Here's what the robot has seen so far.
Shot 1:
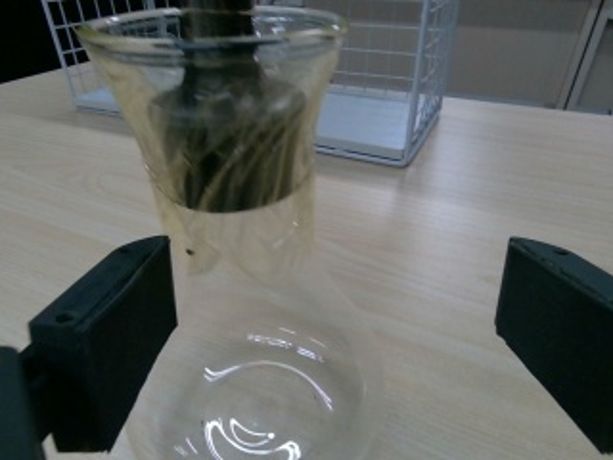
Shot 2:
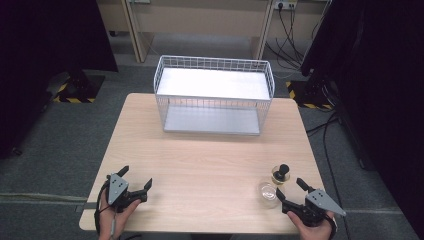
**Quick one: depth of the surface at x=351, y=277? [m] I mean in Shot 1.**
0.240 metres

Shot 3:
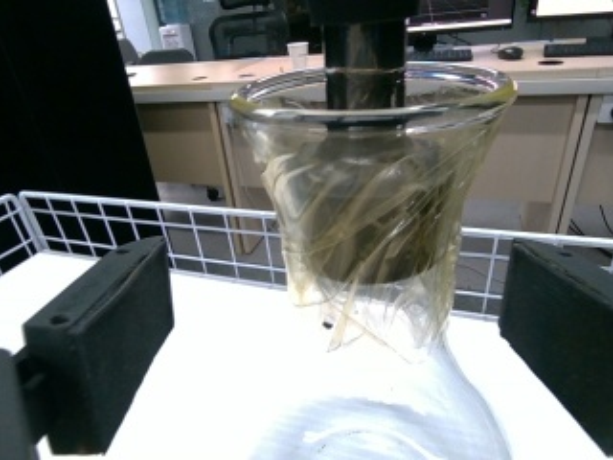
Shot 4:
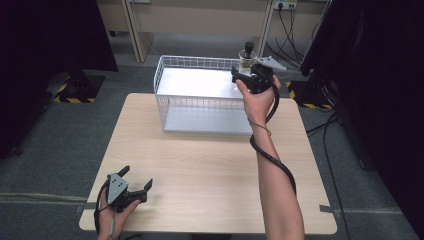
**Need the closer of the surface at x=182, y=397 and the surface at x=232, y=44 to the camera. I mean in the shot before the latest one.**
The surface at x=182, y=397

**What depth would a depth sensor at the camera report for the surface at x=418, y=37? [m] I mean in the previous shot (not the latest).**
1.584 metres

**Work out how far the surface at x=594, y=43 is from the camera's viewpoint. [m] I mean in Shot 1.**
1.311 metres

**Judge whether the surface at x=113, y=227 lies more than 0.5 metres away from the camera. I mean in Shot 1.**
Nope

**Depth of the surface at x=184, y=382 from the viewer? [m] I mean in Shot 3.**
0.202 metres

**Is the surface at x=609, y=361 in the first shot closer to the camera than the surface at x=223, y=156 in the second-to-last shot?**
Yep

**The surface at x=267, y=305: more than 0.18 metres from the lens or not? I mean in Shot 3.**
Yep

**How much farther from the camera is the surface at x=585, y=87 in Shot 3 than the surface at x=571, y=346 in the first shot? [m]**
1.062 metres

